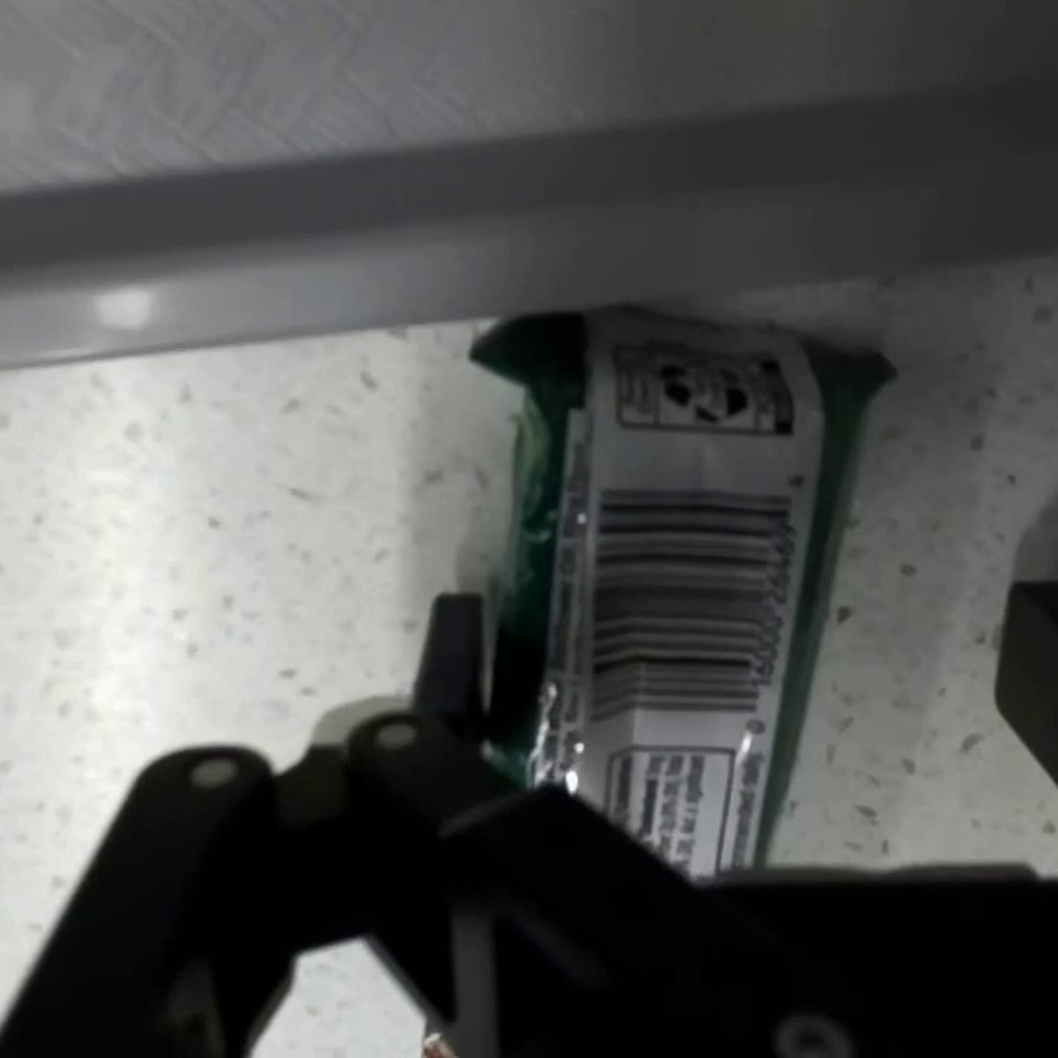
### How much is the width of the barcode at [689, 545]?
25 millimeters

